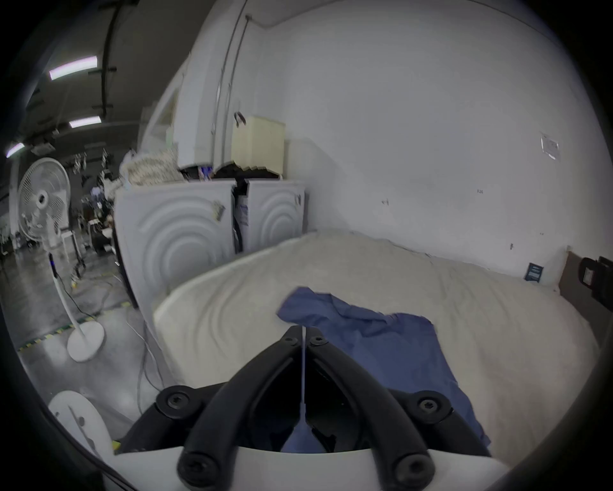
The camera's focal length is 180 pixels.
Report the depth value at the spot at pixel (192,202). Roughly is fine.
66 cm
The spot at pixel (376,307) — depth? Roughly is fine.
48 cm
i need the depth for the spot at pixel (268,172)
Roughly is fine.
108 cm
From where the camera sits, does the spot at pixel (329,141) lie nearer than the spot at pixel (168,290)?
No
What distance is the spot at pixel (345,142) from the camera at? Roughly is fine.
119 cm
